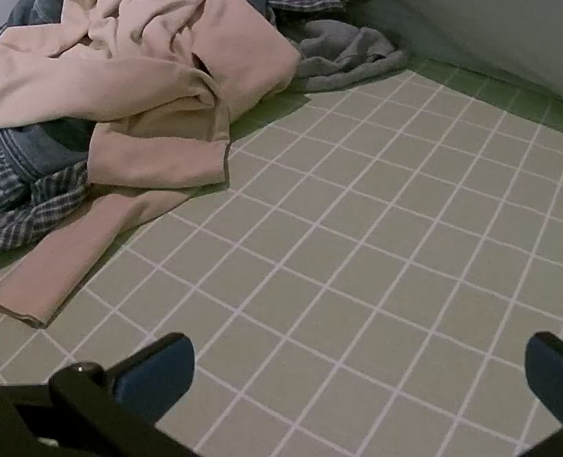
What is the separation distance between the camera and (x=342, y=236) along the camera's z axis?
0.36 m

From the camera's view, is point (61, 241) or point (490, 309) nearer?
point (490, 309)

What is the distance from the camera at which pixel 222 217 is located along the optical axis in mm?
390

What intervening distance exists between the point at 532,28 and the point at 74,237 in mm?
427

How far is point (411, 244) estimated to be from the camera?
13.66 inches

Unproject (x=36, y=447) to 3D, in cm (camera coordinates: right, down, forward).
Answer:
(-3.6, 3.1, 6.2)

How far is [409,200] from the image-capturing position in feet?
1.25

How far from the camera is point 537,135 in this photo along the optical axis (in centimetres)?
42.1

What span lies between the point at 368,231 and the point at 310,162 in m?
0.10

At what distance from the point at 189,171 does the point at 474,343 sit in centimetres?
26.1

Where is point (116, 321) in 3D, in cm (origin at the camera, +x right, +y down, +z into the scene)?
(-11.1, 6.2, 32.8)

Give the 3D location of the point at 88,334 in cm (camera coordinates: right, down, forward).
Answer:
(-13.0, 7.0, 32.2)

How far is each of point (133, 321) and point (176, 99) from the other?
200mm

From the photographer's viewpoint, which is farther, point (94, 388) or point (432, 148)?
point (432, 148)

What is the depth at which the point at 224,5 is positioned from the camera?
45.6 cm

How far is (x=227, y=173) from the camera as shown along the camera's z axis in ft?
1.40

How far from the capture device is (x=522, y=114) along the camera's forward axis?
44.8 cm

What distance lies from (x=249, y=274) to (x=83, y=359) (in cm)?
12.6

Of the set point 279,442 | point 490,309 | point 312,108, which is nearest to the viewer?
point 279,442

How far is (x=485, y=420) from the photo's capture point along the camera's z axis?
0.25 m

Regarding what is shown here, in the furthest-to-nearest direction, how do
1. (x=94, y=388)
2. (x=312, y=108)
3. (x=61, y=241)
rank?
(x=312, y=108)
(x=61, y=241)
(x=94, y=388)

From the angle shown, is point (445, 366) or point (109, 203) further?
point (109, 203)

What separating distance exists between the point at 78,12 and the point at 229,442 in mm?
432
